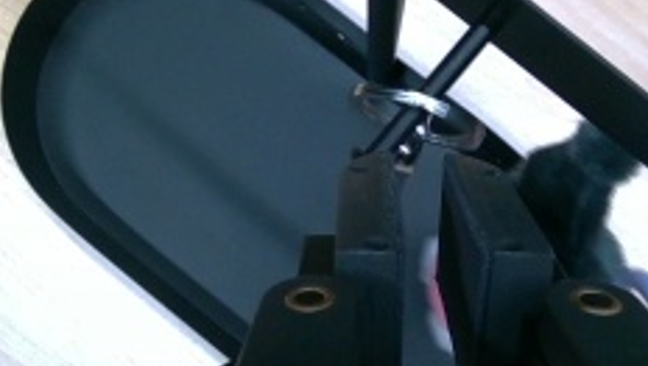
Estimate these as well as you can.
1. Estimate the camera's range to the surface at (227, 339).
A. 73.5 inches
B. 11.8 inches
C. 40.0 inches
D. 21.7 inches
B. 11.8 inches
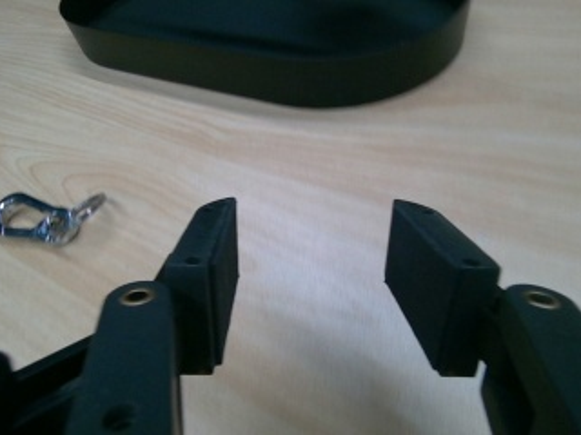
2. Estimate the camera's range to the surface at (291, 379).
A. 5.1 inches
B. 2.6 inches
A. 5.1 inches
